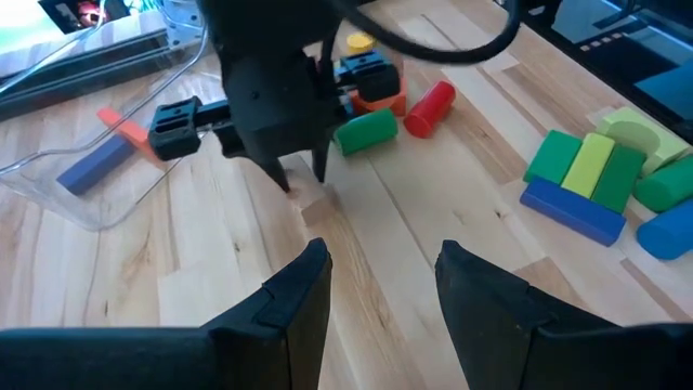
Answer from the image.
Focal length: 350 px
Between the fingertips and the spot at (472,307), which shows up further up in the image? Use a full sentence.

In the image, the fingertips appear further up.

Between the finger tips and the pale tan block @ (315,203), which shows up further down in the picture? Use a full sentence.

In the picture, the finger tips appear further down.

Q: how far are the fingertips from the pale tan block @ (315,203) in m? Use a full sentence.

Measured at the fingertips, my distance to the pale tan block @ (315,203) is 0.228 m.

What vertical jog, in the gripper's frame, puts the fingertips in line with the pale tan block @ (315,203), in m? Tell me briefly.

Shift 0.063 m down.

